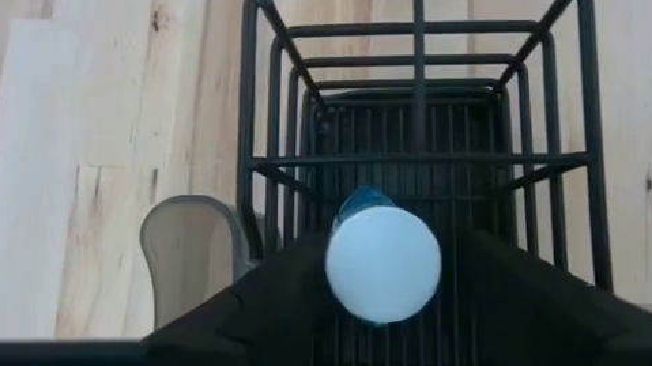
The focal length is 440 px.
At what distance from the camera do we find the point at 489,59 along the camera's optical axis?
0.445ft

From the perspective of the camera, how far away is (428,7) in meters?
0.197

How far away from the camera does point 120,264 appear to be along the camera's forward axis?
20.0cm

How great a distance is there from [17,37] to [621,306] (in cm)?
26.5

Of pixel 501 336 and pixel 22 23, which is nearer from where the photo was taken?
pixel 501 336

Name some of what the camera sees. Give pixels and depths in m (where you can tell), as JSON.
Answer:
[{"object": "wire toothbrushing station", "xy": [417, 168]}, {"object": "upright blue tube", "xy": [383, 260], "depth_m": 0.082}]

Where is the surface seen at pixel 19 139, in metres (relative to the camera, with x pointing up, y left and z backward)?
(0.020, 0.142, -0.214)

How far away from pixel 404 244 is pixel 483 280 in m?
0.024

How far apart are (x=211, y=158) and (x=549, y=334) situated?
163 mm

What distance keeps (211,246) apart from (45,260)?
145mm

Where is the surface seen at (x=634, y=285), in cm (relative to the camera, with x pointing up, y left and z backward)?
(-4.2, -12.7, -17.2)

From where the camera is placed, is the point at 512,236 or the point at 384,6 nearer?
the point at 512,236

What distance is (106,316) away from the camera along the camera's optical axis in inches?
7.80

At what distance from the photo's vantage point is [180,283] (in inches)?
4.05

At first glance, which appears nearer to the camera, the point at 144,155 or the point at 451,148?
the point at 451,148

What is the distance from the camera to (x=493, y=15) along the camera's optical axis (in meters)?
0.193

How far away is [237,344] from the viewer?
0.058 m

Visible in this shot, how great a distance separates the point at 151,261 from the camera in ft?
0.344
